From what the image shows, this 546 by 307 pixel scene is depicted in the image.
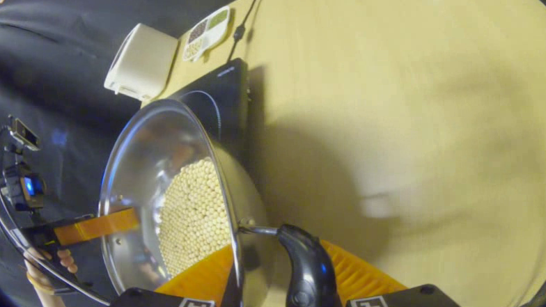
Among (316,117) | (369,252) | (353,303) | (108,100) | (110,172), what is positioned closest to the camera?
(353,303)

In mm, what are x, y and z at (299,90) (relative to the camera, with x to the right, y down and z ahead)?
(25, -67, 201)

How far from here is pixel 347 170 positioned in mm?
162

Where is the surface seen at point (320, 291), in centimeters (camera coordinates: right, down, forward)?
(2.1, 7.1, 8.1)

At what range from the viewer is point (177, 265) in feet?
0.757

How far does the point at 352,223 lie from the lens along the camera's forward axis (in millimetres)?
152

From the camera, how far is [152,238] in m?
0.263

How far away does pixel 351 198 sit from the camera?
0.515 ft

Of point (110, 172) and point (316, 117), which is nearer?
point (316, 117)

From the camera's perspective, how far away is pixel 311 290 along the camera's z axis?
0.272 feet

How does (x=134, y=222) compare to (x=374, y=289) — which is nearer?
(x=374, y=289)

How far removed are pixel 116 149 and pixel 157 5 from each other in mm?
404

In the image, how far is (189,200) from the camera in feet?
0.778

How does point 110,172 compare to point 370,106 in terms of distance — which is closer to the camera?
point 370,106

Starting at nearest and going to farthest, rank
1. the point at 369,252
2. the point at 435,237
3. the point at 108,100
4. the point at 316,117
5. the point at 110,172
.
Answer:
the point at 435,237, the point at 369,252, the point at 316,117, the point at 110,172, the point at 108,100

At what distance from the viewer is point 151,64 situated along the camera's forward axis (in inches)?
15.08

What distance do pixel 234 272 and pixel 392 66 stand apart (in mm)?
197

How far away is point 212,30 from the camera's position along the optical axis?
31.6cm

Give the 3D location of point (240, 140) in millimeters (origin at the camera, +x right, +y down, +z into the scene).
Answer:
(-28, -12, 188)

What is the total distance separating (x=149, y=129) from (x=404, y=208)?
0.253 metres

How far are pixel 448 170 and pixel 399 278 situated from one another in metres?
0.094

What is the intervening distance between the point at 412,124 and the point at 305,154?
91 mm

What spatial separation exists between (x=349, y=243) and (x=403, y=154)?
0.085 m
